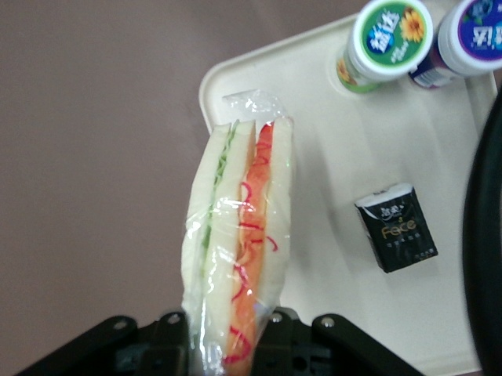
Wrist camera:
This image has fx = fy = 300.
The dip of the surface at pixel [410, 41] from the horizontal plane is 1 deg.
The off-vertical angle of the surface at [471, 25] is 88 deg.
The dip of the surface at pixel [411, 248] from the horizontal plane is 1 deg.
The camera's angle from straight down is 10 deg.
